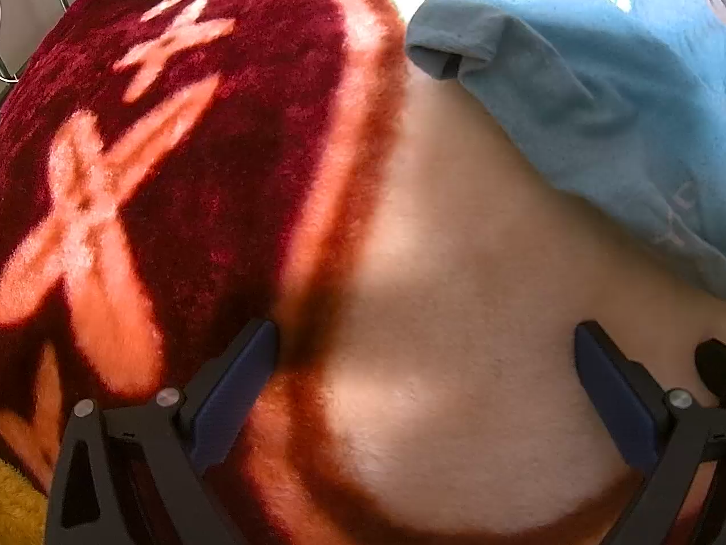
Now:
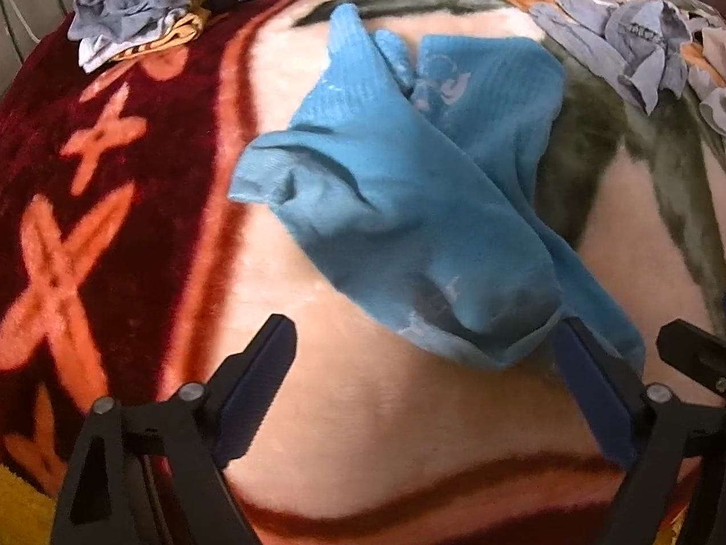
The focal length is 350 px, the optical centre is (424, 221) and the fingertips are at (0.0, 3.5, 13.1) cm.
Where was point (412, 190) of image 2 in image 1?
[627, 80]
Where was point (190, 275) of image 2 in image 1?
[316, 181]
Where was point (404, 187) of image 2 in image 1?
[618, 75]
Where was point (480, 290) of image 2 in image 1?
[720, 194]
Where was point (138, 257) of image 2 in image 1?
[224, 159]
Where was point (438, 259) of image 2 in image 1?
[665, 160]
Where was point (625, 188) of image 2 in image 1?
out of view
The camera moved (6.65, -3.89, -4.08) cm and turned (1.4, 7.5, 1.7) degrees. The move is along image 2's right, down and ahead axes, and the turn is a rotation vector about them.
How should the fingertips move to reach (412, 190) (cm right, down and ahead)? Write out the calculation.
In image 1: (627, 80)
Lens distortion: too large to triangulate
Depth by eye ≈ 16.7 cm
Right of the camera = (x - centre x) × depth / focal length = (412 - 424) × 16.7 / 350 = -0.6 cm
Down from the camera = (y - centre y) × depth / focal length = (190 - 221) × 16.7 / 350 = -1.5 cm
Offset = (right, down, depth) - fingertips = (-0.6, -1.5, 16.7) - (0.0, 3.5, 13.1) = (-0.6, -5.0, 3.6) cm
Between the fingers? no
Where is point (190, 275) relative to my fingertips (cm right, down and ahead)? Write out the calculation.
In image 1: (316, 181)
Lens distortion: too large to triangulate
Depth by eye ≈ 14.8 cm
Right of the camera ≈ -11.9 cm
Down from the camera ≈ 2.8 cm
Offset = (right, down, depth) - fingertips = (-11.9, 2.8, 14.8) - (0.0, 3.5, 13.1) = (-11.9, -0.7, 1.7) cm
Between the fingers? no
